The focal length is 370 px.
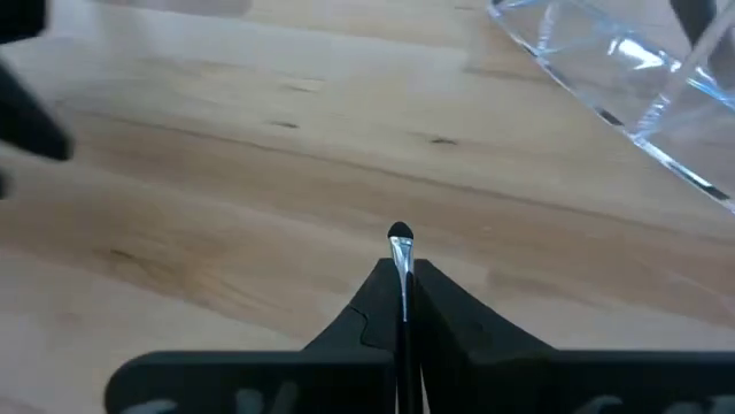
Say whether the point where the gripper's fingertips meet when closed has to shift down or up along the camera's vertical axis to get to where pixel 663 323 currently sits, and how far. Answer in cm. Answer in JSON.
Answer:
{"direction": "down", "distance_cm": 1.9}

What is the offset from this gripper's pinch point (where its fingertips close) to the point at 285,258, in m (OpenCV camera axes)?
(-0.043, 0.001, 0.034)

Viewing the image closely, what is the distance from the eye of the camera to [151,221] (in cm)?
15.7

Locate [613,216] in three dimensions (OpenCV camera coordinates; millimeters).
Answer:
(96, 3, 144)

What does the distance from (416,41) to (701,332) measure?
18.5 centimetres

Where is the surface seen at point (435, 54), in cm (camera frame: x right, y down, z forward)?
(3.8, -8.6, 20.8)

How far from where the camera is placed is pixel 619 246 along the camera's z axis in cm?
13.7

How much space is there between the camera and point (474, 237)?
143 mm

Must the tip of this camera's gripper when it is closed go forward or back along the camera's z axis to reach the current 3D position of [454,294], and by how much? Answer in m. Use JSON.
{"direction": "back", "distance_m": 0.029}

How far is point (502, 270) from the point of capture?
135 mm

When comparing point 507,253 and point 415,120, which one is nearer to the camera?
point 507,253

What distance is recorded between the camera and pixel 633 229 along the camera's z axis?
0.462ft

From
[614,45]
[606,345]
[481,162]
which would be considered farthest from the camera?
[614,45]

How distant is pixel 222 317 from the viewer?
5.18 inches

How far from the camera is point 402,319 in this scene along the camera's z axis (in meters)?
0.078

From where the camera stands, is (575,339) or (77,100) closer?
(575,339)

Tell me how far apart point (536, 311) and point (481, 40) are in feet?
0.514

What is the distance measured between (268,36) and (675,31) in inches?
9.25

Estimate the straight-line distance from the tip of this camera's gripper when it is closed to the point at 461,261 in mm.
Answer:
37

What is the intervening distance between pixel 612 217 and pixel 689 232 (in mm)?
27

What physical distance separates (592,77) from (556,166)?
0.218 feet

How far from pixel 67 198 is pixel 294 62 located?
0.429 ft

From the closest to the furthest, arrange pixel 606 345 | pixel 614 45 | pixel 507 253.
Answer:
pixel 606 345
pixel 507 253
pixel 614 45

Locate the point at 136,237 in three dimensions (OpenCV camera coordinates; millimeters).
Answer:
(-96, 12, 153)

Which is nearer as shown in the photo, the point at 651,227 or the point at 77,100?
the point at 651,227

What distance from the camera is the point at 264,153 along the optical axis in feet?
0.572

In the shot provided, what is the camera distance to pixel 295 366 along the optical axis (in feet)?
0.116
